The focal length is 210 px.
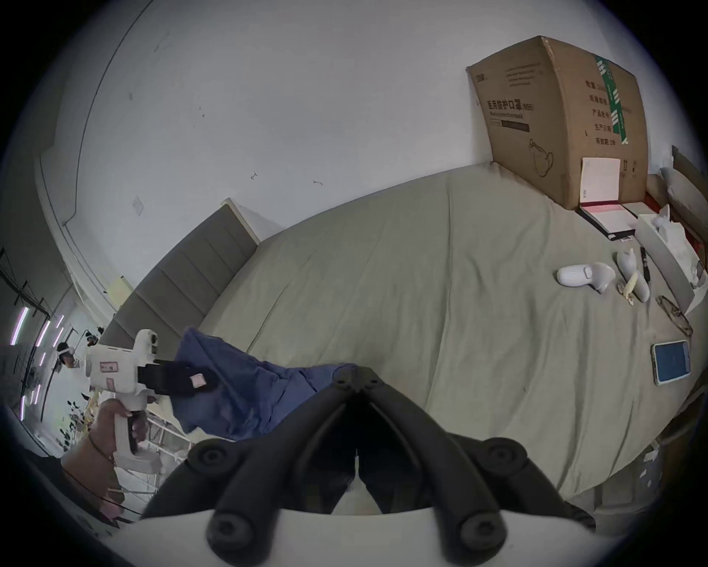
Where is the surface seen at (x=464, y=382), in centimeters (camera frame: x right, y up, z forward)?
(15.6, -13.9, 24.8)

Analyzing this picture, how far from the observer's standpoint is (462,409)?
0.222 metres

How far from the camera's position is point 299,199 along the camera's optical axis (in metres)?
1.122

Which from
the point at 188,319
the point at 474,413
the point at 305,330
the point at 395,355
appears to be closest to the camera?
the point at 474,413

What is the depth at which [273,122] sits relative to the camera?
81.7 centimetres

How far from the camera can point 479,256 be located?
0.404 meters

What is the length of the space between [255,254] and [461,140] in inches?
51.05

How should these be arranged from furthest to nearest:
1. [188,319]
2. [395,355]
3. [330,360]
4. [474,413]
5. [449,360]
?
[188,319], [330,360], [395,355], [449,360], [474,413]

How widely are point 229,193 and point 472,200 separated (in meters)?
1.344

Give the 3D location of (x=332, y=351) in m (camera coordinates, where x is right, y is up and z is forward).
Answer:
(-0.042, -0.133, 0.394)

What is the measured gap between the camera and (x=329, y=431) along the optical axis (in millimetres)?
64

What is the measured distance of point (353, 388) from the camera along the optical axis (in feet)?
0.286

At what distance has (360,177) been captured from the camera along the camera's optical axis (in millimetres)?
996

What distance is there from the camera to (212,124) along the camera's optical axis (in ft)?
2.617

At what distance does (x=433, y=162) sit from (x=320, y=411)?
1.115 m

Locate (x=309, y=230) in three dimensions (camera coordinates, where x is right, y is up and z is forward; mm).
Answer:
(-221, 264, 1001)

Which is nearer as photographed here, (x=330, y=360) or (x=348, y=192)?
(x=330, y=360)

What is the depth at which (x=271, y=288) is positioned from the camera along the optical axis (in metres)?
0.714

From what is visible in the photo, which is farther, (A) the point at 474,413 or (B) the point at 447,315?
(B) the point at 447,315

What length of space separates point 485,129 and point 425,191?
0.513 m

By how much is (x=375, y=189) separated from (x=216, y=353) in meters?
1.023

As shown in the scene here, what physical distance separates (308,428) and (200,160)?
1564mm

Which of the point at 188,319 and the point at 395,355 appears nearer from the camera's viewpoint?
the point at 395,355
